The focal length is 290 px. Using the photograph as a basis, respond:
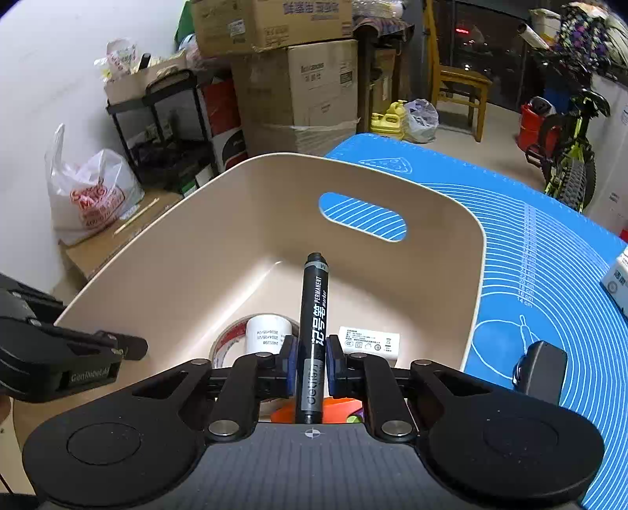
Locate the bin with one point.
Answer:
(473,283)

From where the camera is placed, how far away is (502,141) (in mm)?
1601

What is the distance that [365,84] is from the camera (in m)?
0.980

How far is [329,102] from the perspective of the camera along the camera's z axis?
0.870m

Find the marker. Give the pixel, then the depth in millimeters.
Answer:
[313, 314], 136 millimeters

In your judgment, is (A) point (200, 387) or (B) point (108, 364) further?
(B) point (108, 364)

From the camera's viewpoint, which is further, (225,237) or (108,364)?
(225,237)

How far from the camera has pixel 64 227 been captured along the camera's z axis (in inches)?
26.91

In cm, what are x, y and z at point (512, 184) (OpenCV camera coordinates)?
(34.9, -16.0, 40.7)

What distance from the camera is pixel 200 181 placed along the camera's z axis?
3.156 feet

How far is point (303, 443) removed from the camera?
2.10 inches

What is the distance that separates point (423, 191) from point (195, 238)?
0.588 feet

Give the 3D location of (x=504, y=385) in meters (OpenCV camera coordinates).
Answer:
(0.172, 0.097, 0.206)

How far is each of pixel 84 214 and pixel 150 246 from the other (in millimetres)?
799

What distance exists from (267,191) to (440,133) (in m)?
1.849

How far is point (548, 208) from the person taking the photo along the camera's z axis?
36.4 centimetres

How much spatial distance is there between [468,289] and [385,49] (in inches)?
58.48

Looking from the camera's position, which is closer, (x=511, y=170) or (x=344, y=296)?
(x=344, y=296)

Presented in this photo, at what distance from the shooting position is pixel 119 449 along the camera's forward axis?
42 millimetres
